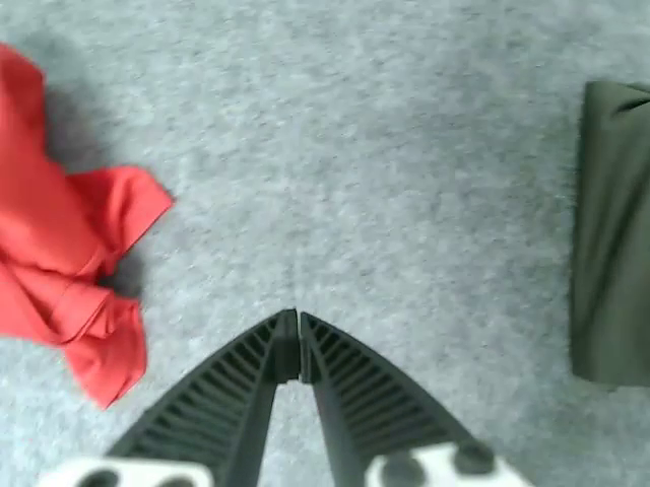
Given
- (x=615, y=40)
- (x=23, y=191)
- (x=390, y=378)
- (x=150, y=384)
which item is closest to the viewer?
(x=390, y=378)

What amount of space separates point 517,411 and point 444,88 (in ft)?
0.61

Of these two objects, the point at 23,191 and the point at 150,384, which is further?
the point at 150,384

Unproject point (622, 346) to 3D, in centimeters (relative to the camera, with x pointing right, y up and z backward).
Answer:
(16.5, -5.6, -25.4)

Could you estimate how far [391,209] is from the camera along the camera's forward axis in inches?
10.18

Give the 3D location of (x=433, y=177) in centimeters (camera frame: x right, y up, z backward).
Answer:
(6.1, 3.8, -25.5)

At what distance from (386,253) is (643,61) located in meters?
0.17

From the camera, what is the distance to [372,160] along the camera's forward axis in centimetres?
25.7

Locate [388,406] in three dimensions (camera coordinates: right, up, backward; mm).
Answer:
(13, -32, -91)

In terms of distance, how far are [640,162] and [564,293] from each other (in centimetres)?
8.0

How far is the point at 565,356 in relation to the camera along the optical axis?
257 mm

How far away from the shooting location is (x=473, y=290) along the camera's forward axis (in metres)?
0.26

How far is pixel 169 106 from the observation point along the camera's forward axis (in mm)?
265

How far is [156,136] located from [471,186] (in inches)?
7.14

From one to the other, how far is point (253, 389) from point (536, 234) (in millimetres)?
208

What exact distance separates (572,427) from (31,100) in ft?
1.14

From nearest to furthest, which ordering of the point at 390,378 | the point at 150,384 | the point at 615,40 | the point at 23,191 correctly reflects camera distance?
the point at 390,378 < the point at 23,191 < the point at 615,40 < the point at 150,384

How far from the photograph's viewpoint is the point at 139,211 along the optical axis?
265 millimetres

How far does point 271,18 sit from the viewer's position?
25.6cm

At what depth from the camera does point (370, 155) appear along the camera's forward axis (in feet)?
0.84

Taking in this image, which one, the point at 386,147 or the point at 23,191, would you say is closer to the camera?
the point at 23,191

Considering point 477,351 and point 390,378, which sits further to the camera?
point 477,351

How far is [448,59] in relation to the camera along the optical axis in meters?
0.25
